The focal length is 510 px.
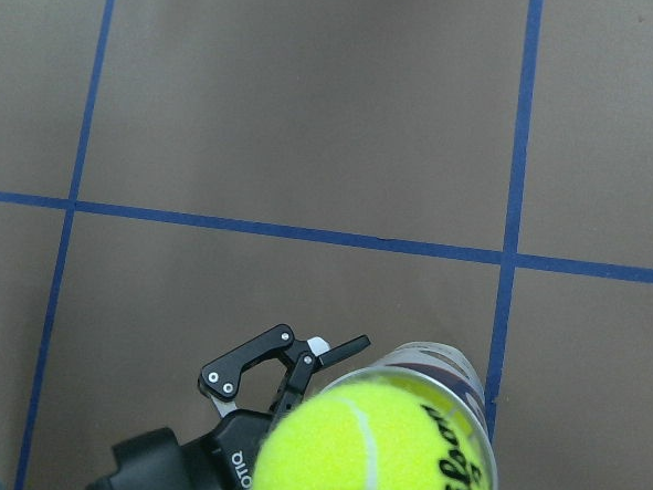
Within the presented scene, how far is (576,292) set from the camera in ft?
1.20

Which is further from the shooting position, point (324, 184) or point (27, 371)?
point (27, 371)

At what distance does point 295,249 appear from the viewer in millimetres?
426

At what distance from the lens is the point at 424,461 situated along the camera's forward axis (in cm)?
12.9

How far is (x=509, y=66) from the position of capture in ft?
1.30

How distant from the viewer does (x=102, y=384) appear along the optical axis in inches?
18.14

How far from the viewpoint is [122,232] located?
47.3cm

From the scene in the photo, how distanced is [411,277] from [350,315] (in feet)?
0.19

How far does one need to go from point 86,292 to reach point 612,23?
0.49 meters

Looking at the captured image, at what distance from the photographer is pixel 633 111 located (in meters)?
0.37

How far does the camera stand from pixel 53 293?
486 millimetres

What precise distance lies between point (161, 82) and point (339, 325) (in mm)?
283

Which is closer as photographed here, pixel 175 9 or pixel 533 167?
pixel 533 167

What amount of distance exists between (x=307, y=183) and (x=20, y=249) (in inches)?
11.87

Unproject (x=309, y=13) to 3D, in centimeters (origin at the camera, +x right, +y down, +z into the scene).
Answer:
(-1.4, -20.2, 44.7)

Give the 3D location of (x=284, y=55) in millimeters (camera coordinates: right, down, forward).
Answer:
(-37, -166, 449)

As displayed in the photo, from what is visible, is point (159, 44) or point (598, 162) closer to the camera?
point (598, 162)

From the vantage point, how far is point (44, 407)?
0.47 meters

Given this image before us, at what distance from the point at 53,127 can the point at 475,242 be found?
42.0 cm

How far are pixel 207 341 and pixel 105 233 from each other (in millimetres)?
146

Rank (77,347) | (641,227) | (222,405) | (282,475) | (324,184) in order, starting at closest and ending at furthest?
1. (282,475)
2. (222,405)
3. (641,227)
4. (324,184)
5. (77,347)

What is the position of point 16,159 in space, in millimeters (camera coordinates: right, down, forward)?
(-315, -86, 516)

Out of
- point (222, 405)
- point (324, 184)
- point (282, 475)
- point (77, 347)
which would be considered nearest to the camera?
point (282, 475)
